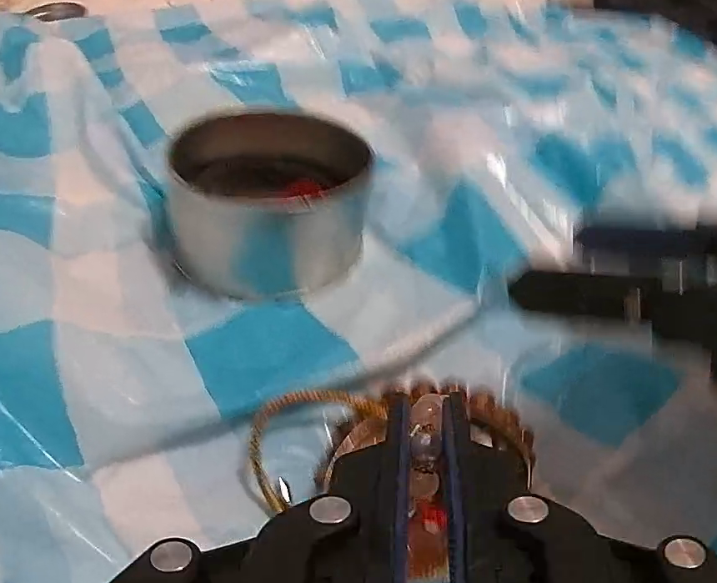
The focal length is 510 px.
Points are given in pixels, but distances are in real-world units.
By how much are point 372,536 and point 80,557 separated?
0.12m

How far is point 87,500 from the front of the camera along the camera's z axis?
15.1cm

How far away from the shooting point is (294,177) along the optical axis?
27.0 cm

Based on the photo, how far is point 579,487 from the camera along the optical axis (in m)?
0.16

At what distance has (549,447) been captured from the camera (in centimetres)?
17.9

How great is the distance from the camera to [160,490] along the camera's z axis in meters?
0.16

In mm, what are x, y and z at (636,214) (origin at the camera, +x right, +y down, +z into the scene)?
(154, -43, 255)

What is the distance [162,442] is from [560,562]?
0.14m

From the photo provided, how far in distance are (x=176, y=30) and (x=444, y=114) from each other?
1.141 ft

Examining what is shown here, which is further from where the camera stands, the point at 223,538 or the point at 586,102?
the point at 586,102

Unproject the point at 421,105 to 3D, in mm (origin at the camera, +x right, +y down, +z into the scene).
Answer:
(41, -128, 336)

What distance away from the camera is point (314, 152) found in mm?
264

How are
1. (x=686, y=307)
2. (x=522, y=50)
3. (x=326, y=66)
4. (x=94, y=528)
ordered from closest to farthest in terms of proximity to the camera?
(x=686, y=307) → (x=94, y=528) → (x=326, y=66) → (x=522, y=50)

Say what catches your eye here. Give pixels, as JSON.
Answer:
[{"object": "gold cord", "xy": [258, 427]}]

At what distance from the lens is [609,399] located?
0.19 metres

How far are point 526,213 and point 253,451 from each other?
0.18 m

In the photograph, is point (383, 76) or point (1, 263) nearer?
point (1, 263)

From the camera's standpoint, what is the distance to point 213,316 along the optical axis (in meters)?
0.21
